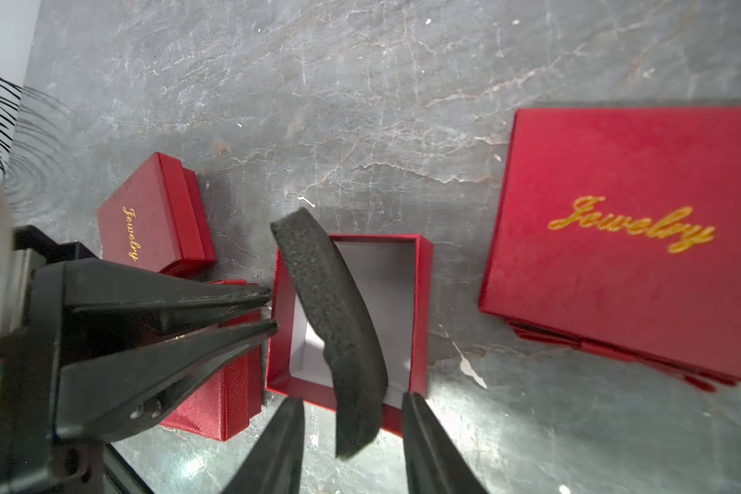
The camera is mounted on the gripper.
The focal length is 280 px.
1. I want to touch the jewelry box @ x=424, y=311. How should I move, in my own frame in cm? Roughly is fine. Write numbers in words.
Three centimetres right, then zero centimetres up, then five centimetres forward
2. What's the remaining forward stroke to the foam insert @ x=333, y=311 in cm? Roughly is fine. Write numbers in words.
One centimetre
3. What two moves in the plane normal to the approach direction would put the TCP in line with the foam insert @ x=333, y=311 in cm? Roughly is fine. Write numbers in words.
One centimetre left, then three centimetres up
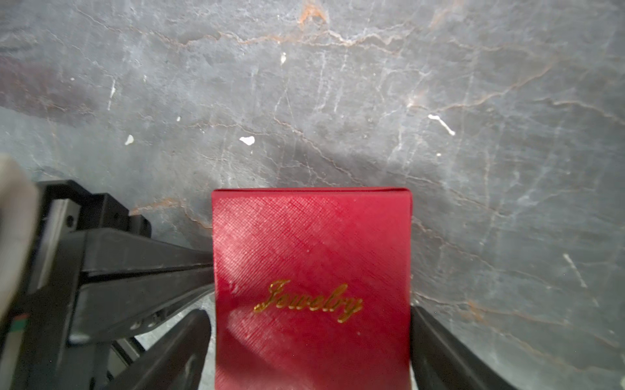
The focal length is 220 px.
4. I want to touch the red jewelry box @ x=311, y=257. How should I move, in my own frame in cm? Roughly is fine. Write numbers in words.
Zero centimetres right, then three centimetres up, then one centimetre forward
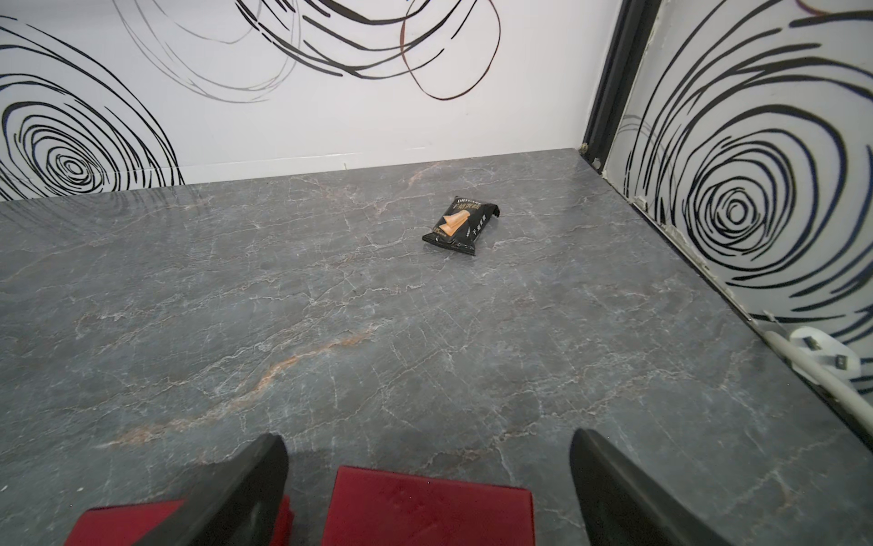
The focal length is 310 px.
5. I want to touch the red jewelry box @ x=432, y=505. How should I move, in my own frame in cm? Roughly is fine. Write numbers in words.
Zero centimetres right, then five centimetres down, then one centimetre forward
